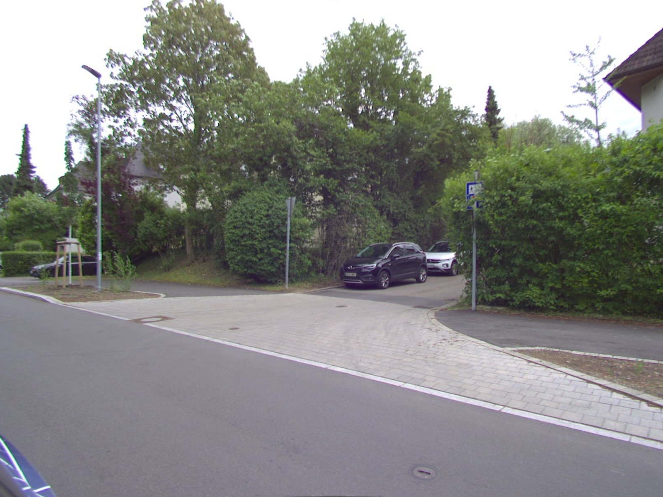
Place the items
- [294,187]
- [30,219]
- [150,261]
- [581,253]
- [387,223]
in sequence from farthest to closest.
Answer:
[30,219] → [150,261] → [387,223] → [294,187] → [581,253]

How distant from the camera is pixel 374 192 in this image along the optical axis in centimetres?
1975

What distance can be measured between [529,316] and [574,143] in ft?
13.1

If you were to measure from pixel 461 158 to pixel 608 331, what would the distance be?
1475 centimetres

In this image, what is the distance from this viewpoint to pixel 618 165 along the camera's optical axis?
8.04 m

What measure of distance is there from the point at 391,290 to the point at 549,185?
6959 millimetres

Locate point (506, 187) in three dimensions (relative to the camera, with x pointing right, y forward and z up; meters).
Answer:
(4.52, 10.62, 1.53)

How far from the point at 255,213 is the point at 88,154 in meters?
14.0

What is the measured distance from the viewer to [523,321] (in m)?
7.91

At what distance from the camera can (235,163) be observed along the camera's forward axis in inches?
696

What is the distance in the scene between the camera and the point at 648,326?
722 centimetres

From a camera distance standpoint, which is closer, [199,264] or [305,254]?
[305,254]

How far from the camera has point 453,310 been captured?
987 centimetres

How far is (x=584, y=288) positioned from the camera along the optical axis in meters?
9.28

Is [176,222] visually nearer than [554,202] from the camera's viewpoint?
No

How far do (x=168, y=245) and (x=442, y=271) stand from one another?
1747 cm

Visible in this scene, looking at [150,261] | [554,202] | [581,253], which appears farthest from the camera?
[150,261]

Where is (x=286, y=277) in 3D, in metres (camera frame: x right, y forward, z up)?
(-1.69, 15.40, -1.06)

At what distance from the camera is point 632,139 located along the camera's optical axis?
8577 millimetres

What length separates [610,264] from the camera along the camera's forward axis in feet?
26.0

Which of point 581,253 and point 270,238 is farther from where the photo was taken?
point 270,238

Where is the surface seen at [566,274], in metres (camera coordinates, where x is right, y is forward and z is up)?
(4.92, 8.61, -0.53)

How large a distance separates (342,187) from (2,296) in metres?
13.8
